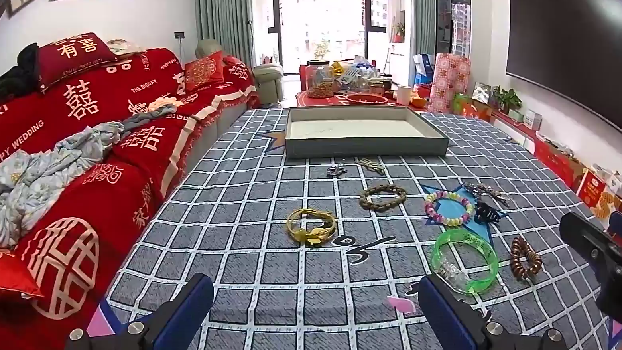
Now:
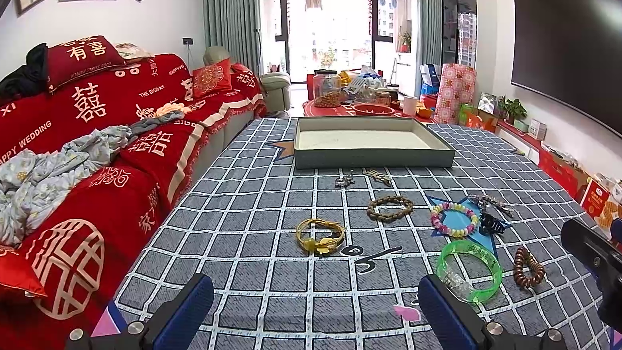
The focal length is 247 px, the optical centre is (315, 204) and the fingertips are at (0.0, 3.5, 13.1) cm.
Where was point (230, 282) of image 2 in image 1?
[220, 275]
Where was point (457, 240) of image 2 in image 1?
[452, 229]
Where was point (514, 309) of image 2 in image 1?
[512, 300]
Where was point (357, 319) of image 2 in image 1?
[350, 312]
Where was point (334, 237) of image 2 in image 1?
[326, 227]
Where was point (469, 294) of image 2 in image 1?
[465, 285]
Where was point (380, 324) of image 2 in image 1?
[373, 316]
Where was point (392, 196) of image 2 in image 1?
[385, 184]
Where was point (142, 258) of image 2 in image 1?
[134, 253]
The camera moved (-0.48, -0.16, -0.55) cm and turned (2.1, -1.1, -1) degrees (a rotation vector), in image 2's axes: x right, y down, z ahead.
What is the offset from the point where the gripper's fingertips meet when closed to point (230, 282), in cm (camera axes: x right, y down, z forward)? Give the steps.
Match in image 1: (220, 275)
Lens distortion: small
With the camera's turn undone = (220, 275) rotated by (-2.1, 1.1, 1) degrees = (223, 283)
Shift in x = 223 − 230 = -7 px, too small to triangulate
Estimated depth ≈ 22.0 cm
Right of the camera ≈ -8.2 cm
Down from the camera ≈ 7.5 cm
Offset = (right, down, depth) − fingertips = (-8.2, 7.5, 22.0) − (0.0, 3.5, 13.1) = (-8.2, 4.0, 8.9) cm
Between the fingers? no
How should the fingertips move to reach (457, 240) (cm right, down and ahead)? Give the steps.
Match in image 1: (452, 229)
Lens distortion: too large to triangulate
Estimated depth ≈ 25.6 cm
Right of the camera ≈ 16.9 cm
Down from the camera ≈ 4.2 cm
Offset = (right, down, depth) − fingertips = (16.9, 4.2, 25.6) − (0.0, 3.5, 13.1) = (16.9, 0.7, 12.5) cm
Between the fingers? no
